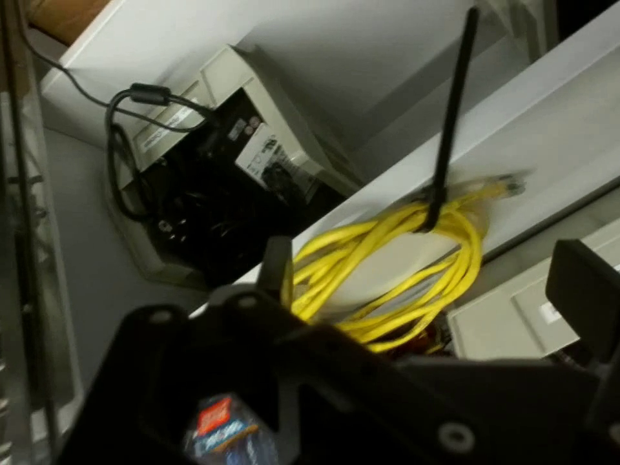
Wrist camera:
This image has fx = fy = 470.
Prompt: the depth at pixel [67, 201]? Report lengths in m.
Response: about 0.474 meters

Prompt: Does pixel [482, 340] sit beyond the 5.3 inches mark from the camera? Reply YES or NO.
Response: YES

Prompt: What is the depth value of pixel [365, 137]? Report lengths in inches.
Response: about 28.2 inches

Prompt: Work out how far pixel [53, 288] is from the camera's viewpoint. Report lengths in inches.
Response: about 14.3 inches

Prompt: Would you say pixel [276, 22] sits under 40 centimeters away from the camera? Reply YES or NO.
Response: NO

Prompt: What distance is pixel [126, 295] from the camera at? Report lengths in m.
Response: about 0.460 meters

